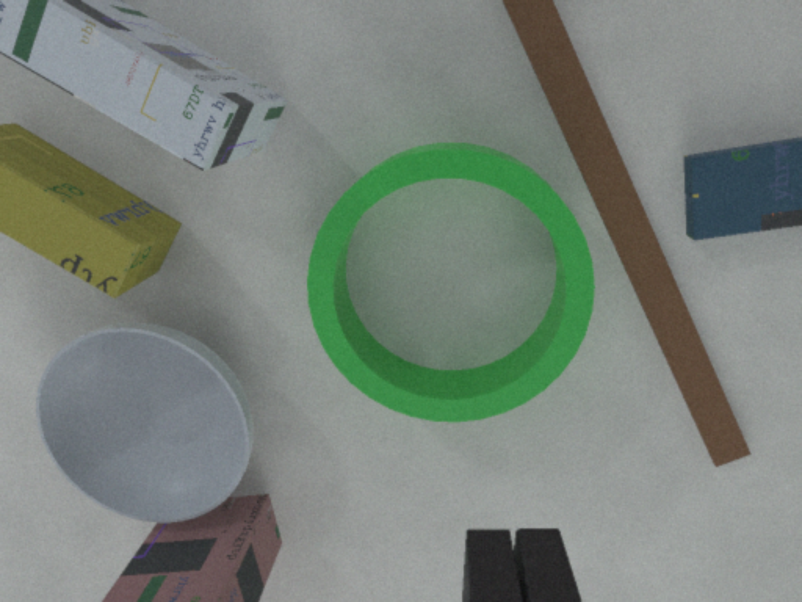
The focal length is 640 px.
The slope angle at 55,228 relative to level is 0°.
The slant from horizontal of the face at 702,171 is 3°.
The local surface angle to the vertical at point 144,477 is 49°.
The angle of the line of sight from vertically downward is 20°.
